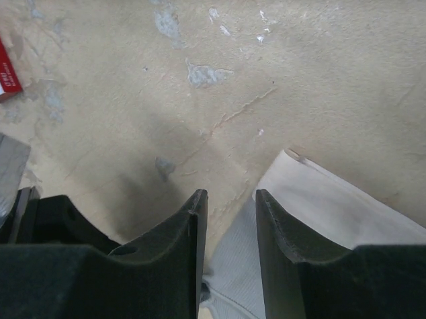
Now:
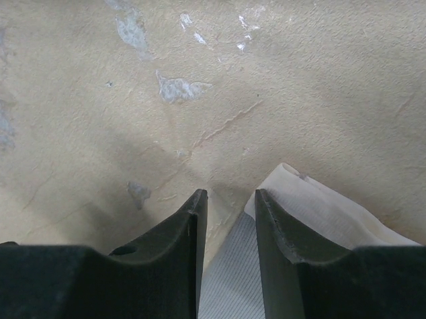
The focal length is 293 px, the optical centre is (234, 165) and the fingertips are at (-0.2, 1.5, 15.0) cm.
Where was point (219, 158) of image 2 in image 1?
[236, 138]
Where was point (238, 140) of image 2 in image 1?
[254, 123]
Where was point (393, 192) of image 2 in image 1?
[393, 176]
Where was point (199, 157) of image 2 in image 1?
[218, 137]
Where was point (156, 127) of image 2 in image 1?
[183, 108]
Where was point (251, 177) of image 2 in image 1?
[264, 157]
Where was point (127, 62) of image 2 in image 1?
[161, 50]
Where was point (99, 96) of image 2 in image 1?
[136, 79]
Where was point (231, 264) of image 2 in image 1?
[245, 238]
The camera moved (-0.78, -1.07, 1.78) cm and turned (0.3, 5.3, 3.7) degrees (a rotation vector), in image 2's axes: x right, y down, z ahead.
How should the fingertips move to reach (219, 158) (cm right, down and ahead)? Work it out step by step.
Same point in image 1: (236, 138)
Lens distortion: small
Without the rotation = (236, 138) rotated by (-0.3, -5.3, -3.7) degrees = (207, 140)
Parallax in y = 140 − 158 = -18 px
Pixels from centre = 140 − 165 = -25 px
Depth = (focal length × move down − pixels from centre × move ahead) ÷ parallax = (293 × (-1.07) − (-25) × 1.78) ÷ (-18) = (-313.51 − (-44.5)) ÷ (-18) = -269.01 ÷ (-18) = 14.9 cm
Right of the camera = (x − centre x) × depth ÷ focal length = (219 − 234) × 14.9 ÷ 293 = -0.8 cm
Down from the camera = (y − centre y) × depth ÷ focal length = (158 − 165) × 14.9 ÷ 293 = -0.4 cm
Offset = (right, down, depth) − fingertips = (-0.8, -0.4, 14.9) − (-0.2, 1.5, 15.0) = (-0.6, -1.9, -0.1) cm
Between the fingers? maybe
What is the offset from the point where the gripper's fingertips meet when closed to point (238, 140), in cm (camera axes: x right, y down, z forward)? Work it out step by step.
Same point in image 1: (254, 123)
Lens distortion: small
Without the rotation = (254, 123) rotated by (-0.3, -5.3, -3.7) degrees = (224, 124)
Parallax in y = 124 − 140 = -16 px
Pixels from centre = 124 − 165 = -41 px
Depth = (focal length × move down − pixels from centre × move ahead) ÷ parallax = (293 × (-1.07) − (-41) × 1.78) ÷ (-16) = (-313.51 − (-72.98)) ÷ (-16) = -240.53 ÷ (-16) = 15.0 cm
Right of the camera = (x − centre x) × depth ÷ focal length = (238 − 234) × 15.0 ÷ 293 = 0.2 cm
Down from the camera = (y − centre y) × depth ÷ focal length = (140 − 165) × 15.0 ÷ 293 = -1.3 cm
Offset = (right, down, depth) − fingertips = (0.2, -1.3, 15.0) − (-0.2, 1.5, 15.0) = (0.4, -2.8, 0.0) cm
Between the fingers? no
